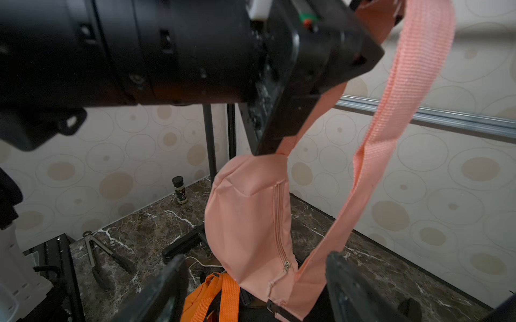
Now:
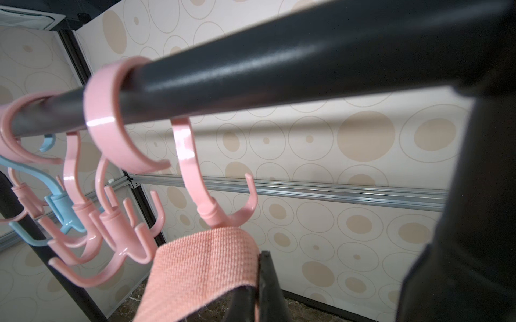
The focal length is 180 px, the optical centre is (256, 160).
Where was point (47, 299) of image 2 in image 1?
[162, 148]
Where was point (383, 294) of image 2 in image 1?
[464, 254]
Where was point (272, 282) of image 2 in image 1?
on the gripper
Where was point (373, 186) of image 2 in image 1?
out of view
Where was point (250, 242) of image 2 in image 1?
moved
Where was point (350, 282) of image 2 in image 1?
[427, 232]
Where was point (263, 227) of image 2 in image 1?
[349, 154]
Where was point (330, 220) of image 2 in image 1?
[440, 159]
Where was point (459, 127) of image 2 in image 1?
out of view
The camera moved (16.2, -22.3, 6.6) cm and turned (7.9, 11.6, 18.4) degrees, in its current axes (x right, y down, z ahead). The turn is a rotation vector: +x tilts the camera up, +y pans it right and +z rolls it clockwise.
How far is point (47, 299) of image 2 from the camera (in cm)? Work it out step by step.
Match in image 1: (162, 148)
Lens distortion: small, but non-square pixels can throw off triangulation
Estimated depth ≈ 58.7 cm
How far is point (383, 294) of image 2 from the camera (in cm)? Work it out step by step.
Match in image 1: (464, 254)
Lens distortion: small, but non-square pixels can throw off triangulation
Estimated depth ≈ 52.2 cm
